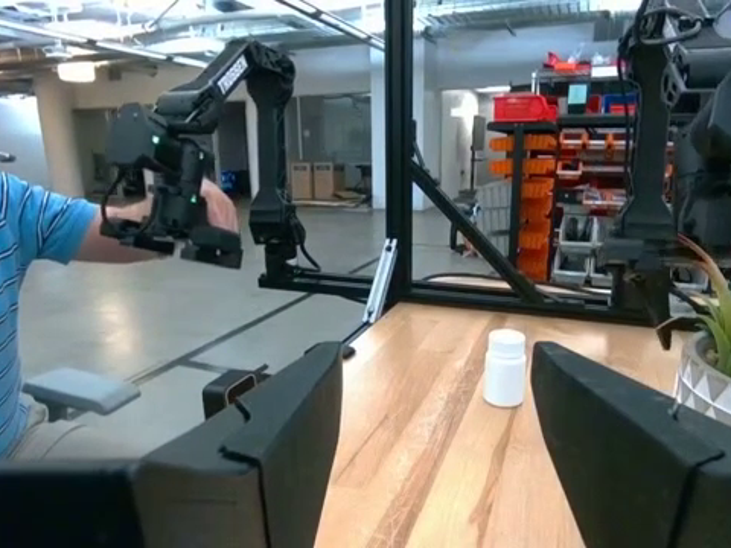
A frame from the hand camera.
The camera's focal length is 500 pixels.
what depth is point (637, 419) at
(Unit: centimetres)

6.6 cm.

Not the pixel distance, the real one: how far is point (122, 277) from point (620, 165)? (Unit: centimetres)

402.1 cm.

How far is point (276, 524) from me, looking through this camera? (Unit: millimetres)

66 mm.

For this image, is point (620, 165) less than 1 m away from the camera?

No.

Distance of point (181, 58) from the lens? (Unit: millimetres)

5275 mm.

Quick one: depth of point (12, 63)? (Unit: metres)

5.003 m.

